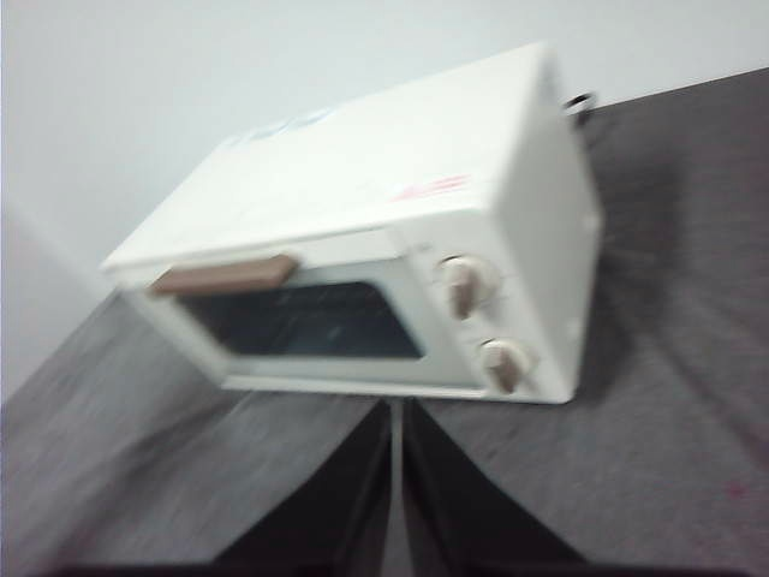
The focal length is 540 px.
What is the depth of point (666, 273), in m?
0.465
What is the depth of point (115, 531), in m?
0.512
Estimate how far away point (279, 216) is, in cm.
37.9
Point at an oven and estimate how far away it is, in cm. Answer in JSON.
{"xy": [374, 230], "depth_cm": 32.3}
